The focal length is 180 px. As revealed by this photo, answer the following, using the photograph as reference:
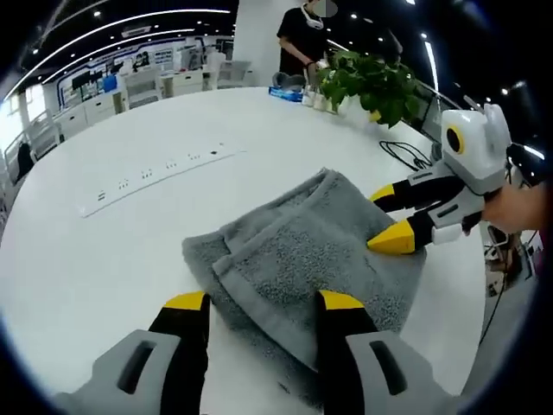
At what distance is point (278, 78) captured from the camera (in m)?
0.671

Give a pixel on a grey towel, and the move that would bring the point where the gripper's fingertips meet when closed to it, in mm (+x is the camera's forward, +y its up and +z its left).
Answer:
(302,258), offset (1, 17, -25)

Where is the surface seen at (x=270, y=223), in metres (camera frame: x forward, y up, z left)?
(0.145, -0.010, 0.001)

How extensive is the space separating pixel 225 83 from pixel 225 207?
263.5 cm

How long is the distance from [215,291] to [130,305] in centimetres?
9.5

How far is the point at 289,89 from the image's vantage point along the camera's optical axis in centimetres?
63.4

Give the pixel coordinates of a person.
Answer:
(302, 35)

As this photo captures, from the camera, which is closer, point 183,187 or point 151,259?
point 151,259

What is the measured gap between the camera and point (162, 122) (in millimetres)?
392

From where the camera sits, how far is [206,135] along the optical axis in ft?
1.120

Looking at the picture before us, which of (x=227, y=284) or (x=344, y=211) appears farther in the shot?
(x=344, y=211)

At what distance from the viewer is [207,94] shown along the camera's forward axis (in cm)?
64.0

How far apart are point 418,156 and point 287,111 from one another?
535 millimetres

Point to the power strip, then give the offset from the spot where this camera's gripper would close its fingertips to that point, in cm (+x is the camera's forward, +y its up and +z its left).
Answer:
(160,175), offset (11.2, 10.4, 16.4)

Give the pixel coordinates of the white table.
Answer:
(104, 258)

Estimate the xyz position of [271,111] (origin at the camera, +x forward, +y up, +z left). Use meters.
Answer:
(0.503, 0.304, -0.001)

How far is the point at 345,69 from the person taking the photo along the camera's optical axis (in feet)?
1.395

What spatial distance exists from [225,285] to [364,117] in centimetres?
67.0

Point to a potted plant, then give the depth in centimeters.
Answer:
(371, 82), 38.5 centimeters

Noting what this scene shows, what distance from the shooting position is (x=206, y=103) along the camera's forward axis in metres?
0.531

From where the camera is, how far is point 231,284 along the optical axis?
0.364 feet

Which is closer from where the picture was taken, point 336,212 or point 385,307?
point 385,307
